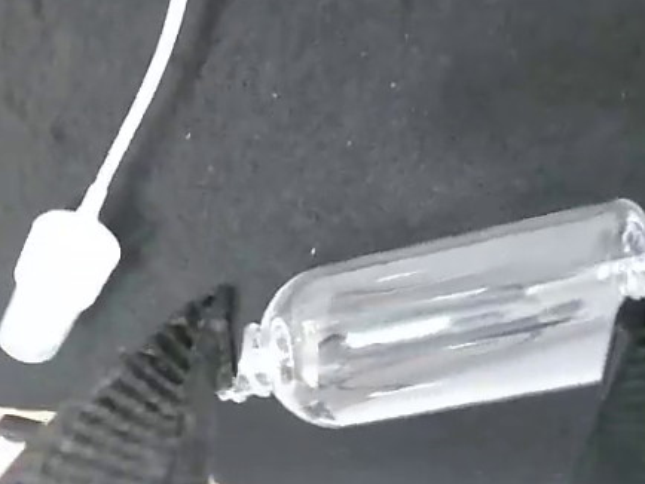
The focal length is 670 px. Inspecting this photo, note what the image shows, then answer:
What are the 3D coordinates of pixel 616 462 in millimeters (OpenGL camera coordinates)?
(36, -27, -86)

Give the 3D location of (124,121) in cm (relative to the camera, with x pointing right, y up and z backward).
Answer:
(-5.0, 3.1, -16.8)

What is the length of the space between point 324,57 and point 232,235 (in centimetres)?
5.5

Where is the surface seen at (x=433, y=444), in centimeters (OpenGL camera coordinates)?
(3.5, -6.4, -21.7)

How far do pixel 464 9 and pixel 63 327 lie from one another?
134 millimetres

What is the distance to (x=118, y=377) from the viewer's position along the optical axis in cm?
10.2

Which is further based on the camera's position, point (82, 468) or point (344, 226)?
point (344, 226)

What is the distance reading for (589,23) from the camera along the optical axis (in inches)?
5.99

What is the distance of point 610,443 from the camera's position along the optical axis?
0.291ft

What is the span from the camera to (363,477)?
225 millimetres

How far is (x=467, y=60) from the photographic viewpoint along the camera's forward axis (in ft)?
0.515

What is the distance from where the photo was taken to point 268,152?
170mm

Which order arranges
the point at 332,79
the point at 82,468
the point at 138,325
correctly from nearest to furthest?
the point at 82,468 → the point at 332,79 → the point at 138,325

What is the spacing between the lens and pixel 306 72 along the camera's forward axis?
16.0cm

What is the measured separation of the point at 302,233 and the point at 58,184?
0.067 meters

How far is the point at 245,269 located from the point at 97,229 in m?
0.041

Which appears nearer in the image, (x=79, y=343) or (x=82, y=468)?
(x=82, y=468)

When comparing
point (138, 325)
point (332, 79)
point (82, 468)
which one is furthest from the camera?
point (138, 325)

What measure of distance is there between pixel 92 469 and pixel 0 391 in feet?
0.493

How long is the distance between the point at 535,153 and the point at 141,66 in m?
0.099

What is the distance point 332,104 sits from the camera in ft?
0.536

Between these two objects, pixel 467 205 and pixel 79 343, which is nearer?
pixel 467 205

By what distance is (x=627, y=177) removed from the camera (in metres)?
0.170
